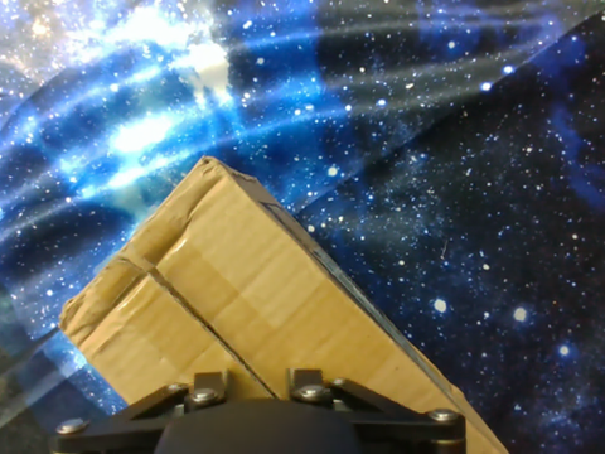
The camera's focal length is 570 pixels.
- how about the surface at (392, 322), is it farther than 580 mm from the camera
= no
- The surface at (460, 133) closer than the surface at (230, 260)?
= no
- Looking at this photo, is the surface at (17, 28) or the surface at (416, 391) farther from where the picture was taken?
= surface at (17, 28)
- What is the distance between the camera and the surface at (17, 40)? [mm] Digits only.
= 417
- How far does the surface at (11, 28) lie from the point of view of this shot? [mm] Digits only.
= 418
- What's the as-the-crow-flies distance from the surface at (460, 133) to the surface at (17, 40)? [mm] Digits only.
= 331
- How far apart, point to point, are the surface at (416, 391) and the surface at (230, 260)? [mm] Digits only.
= 104
